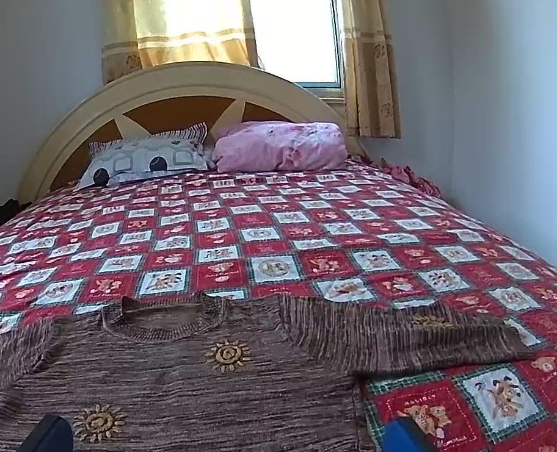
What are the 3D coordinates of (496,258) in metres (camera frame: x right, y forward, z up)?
(0.458, 0.691, -0.042)

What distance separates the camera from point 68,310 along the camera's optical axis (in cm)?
50.9

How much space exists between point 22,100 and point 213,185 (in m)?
1.346

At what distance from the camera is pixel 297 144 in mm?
1559

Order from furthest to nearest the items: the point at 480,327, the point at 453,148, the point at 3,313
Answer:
the point at 453,148 > the point at 3,313 > the point at 480,327

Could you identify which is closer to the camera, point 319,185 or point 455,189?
point 319,185

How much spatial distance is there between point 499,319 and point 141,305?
52.2 cm

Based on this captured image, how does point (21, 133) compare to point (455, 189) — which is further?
point (455, 189)

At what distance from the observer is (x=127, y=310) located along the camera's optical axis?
0.501m

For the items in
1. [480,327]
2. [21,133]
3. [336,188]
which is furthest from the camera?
[21,133]

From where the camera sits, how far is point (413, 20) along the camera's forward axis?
1.926 m

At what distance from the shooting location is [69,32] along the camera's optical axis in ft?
5.376

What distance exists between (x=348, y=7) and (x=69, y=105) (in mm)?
1555

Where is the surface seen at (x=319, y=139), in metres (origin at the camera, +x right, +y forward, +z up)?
(0.180, 1.579, 0.375)

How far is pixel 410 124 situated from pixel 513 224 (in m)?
0.811

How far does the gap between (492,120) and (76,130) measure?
2207 mm

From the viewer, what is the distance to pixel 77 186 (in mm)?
1552

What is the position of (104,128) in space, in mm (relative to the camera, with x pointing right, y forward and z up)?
(-867, 1755, 545)

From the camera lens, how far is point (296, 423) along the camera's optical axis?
0.944 feet

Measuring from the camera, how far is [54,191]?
1.687 m

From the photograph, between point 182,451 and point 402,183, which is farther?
point 402,183

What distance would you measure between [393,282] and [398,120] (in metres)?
1.628

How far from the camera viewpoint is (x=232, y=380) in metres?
0.352
